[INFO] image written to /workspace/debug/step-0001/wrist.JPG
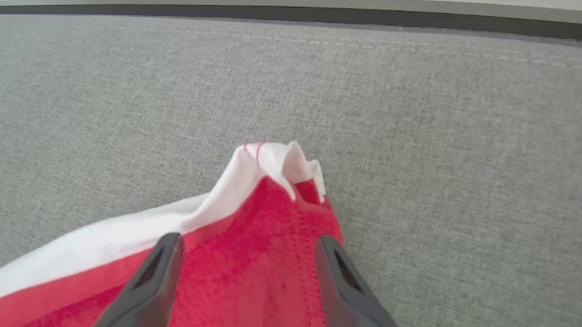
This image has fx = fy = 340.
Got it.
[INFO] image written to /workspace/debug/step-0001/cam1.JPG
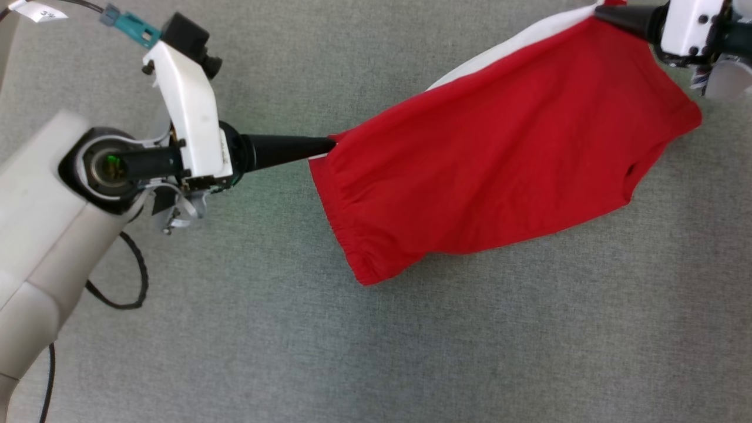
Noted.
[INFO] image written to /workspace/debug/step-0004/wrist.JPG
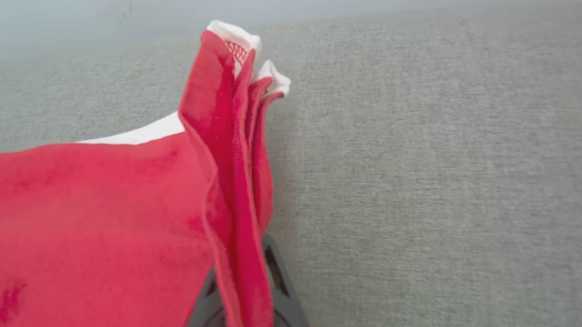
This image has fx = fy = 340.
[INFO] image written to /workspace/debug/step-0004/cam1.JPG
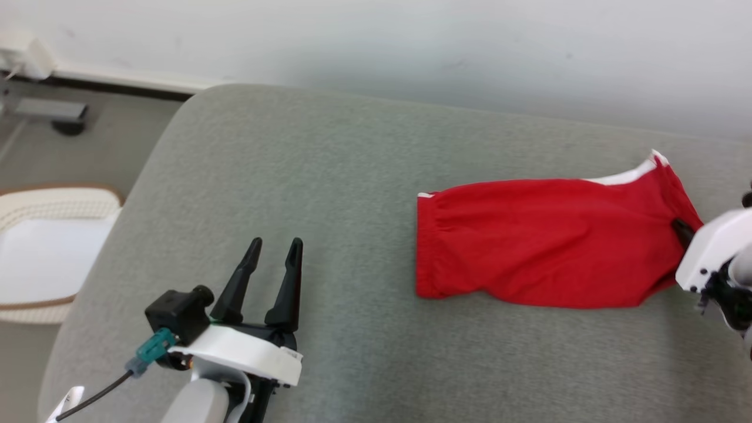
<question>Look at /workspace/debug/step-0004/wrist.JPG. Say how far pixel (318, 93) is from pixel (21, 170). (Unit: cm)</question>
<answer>about 17.0 cm</answer>
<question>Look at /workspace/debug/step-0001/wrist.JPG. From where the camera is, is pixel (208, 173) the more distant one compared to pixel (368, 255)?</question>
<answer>yep</answer>
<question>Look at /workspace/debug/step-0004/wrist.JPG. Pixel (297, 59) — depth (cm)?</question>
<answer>about 22.5 cm</answer>
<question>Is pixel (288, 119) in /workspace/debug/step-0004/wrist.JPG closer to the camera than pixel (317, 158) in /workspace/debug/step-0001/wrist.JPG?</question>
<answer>nope</answer>
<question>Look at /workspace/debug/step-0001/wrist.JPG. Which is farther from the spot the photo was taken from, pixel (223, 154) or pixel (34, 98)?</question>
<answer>pixel (34, 98)</answer>
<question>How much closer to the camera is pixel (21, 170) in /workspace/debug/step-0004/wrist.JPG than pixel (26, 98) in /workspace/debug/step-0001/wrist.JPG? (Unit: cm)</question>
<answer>6.3 cm</answer>
